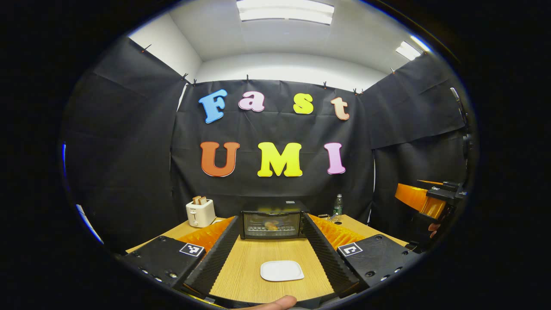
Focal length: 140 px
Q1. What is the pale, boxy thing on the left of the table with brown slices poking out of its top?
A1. It looks like a toaster with bread in it.

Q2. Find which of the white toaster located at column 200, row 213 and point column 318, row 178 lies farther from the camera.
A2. Point column 318, row 178.

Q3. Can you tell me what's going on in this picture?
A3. A fisheye view shows a gripper with black and orange fingers over a wooden table holding a toaster, a bottle, a dark boxy appliance and a white dish-like object, with colorful letters spelling "Fast UMI" on black curtains behind.

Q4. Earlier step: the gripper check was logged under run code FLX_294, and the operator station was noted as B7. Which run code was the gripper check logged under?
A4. The gripper check was logged under run code FLX_294.

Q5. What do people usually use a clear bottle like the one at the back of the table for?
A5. It is normally used to hold water or another drink.

